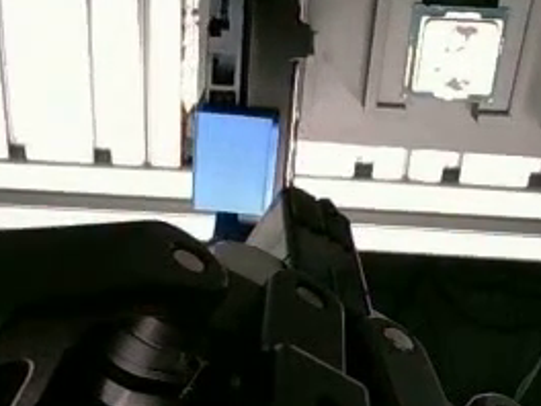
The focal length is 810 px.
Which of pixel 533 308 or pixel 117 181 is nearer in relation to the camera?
pixel 117 181

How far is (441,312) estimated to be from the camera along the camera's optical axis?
1.369 metres

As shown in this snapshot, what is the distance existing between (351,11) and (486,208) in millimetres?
114

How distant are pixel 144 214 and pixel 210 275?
27.4cm

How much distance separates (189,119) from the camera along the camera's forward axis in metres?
0.377

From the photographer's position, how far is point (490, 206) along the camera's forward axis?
38.3 cm

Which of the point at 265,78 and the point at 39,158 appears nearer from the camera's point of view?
the point at 265,78

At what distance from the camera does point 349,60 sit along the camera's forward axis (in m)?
0.346

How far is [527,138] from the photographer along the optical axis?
1.180ft

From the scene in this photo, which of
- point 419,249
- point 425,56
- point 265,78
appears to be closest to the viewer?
point 265,78

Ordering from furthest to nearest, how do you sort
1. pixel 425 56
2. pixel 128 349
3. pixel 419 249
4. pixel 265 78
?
pixel 419 249
pixel 425 56
pixel 265 78
pixel 128 349

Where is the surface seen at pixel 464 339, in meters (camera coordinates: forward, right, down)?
(1.391, 0.333, 0.236)

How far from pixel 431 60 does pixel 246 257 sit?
21.7 cm

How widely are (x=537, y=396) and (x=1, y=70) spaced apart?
1296 millimetres

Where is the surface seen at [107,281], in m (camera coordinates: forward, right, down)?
(0.104, -0.021, 0.010)

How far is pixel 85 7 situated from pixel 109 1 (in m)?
0.011

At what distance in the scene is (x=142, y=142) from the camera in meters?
0.373

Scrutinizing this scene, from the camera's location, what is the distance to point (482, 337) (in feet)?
4.559

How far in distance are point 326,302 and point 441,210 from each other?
0.884 feet

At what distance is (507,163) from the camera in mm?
374

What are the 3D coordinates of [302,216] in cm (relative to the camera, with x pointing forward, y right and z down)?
(15.8, 0.6, 0.3)

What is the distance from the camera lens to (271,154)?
0.666ft

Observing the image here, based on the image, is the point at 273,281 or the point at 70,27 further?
the point at 70,27
